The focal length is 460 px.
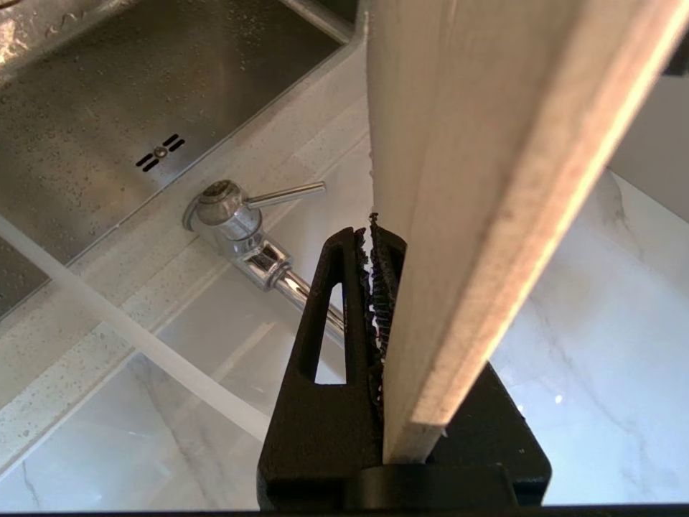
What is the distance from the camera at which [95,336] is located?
17.39 inches

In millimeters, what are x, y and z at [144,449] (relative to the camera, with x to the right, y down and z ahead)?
(-186, 177, 417)

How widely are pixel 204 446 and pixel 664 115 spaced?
0.605 m

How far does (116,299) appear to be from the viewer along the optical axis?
0.440 m

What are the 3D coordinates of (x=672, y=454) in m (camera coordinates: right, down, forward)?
(0.329, 0.197, 0.472)

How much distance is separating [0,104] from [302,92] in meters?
0.288

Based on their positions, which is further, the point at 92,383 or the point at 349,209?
the point at 349,209

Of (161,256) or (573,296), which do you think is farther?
(573,296)

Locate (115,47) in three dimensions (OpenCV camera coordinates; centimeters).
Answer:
(-23.6, -21.6, 46.3)

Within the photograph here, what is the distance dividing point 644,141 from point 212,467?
0.605 meters

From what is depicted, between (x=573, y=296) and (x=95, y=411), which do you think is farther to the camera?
(x=573, y=296)

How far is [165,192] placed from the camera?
42.3 cm

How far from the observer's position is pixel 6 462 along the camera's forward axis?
392mm

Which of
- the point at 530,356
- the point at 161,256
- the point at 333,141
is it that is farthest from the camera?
the point at 333,141

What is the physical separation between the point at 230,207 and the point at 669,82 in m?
0.482

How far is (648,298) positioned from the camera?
54.7 cm

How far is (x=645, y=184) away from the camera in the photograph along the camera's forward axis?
0.603m

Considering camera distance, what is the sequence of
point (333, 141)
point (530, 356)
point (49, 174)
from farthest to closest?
point (333, 141) > point (530, 356) > point (49, 174)

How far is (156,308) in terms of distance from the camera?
463 millimetres

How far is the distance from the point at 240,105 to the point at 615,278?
0.472 metres

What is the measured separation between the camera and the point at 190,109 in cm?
45.8

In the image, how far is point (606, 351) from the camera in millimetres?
516

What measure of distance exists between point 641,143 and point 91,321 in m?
0.650
